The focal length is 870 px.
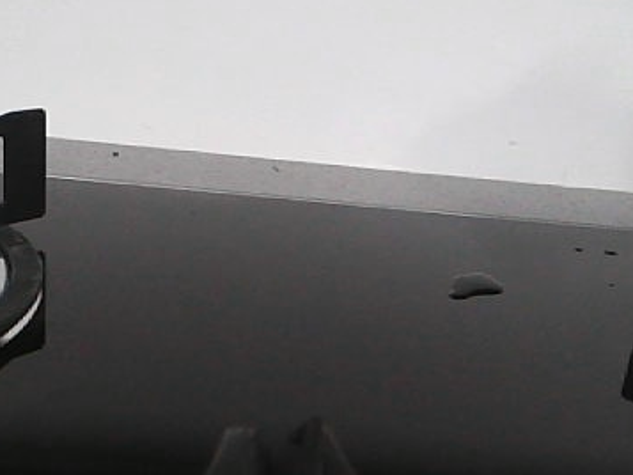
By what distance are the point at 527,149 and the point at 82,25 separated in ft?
0.976

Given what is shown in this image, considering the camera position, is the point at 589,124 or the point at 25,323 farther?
the point at 589,124

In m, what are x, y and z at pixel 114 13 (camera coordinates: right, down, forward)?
(-0.125, -0.138, 0.536)

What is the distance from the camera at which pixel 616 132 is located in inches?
23.07

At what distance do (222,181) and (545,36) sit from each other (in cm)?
22.4

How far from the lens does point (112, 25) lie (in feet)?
1.766

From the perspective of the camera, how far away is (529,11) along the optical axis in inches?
21.82

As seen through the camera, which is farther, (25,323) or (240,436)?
(25,323)

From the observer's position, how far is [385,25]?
551mm

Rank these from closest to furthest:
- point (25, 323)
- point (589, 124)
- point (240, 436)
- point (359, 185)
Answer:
1. point (240, 436)
2. point (25, 323)
3. point (359, 185)
4. point (589, 124)

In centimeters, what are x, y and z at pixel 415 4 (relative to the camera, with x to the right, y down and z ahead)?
(6.1, -14.5, 54.8)

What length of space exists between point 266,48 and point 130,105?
3.74 inches

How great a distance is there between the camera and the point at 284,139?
1.884 feet

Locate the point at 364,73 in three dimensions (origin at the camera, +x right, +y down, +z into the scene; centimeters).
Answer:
(3.0, -10.5, 56.1)

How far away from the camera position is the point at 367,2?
54.5 cm

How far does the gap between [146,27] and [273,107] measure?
9.4cm

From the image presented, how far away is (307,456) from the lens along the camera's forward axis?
0.103 meters

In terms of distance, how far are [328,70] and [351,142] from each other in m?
0.051

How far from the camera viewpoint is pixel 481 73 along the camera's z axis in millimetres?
566

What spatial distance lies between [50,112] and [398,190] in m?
0.228

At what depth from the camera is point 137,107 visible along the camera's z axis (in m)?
0.559

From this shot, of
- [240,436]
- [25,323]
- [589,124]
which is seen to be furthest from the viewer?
[589,124]
